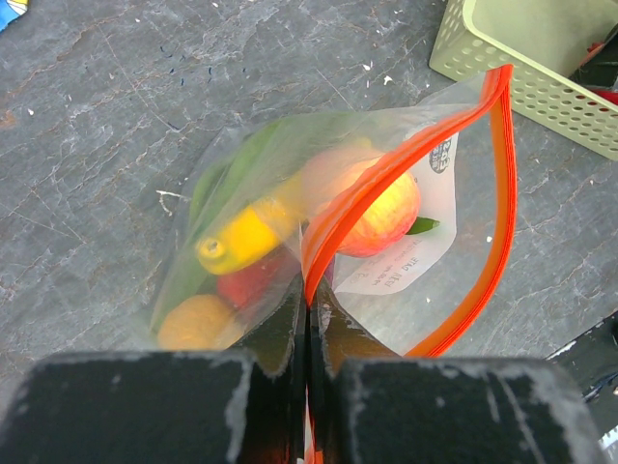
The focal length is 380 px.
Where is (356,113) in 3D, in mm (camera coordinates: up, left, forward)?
(119, -42, 381)

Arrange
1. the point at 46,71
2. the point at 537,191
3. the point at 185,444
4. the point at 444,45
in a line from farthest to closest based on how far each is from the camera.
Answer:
the point at 537,191
the point at 444,45
the point at 46,71
the point at 185,444

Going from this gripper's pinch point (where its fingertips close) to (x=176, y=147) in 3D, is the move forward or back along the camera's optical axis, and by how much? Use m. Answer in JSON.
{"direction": "forward", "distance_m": 0.193}

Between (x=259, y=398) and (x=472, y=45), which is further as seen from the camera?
(x=472, y=45)

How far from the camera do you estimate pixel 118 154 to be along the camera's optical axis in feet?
1.085

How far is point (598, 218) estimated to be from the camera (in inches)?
17.40

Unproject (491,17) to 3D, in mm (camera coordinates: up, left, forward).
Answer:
(241, -200, 421)

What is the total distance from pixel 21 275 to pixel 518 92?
49.0 centimetres

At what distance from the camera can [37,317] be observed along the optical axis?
31.2 centimetres

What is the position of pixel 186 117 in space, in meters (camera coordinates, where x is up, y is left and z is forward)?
(0.105, 0.118, 0.345)

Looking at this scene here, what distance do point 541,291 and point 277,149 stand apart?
0.330 m

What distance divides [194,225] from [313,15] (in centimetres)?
23.9

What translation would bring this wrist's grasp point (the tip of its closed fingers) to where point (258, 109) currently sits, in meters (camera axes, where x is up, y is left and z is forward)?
(0.135, 0.052, 0.211)

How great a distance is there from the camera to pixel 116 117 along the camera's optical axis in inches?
13.06

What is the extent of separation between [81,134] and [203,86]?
0.114m

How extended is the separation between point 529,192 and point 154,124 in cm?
40.0

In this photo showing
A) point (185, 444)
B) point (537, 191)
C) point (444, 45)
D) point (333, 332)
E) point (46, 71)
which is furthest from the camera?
point (537, 191)

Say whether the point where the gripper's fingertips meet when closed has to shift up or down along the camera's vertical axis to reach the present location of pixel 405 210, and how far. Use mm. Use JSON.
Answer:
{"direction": "up", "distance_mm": 32}

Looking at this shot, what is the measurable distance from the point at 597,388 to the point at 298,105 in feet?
1.498

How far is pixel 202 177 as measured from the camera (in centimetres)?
34.6

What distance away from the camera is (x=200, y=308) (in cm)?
33.1

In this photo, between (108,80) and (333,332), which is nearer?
(333,332)

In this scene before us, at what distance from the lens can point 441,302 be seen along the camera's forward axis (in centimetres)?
39.2

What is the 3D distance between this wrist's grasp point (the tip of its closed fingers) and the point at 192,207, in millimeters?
226

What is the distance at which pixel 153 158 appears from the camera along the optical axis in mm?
337

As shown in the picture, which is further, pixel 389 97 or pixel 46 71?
pixel 389 97

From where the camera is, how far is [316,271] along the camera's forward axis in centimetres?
12.4
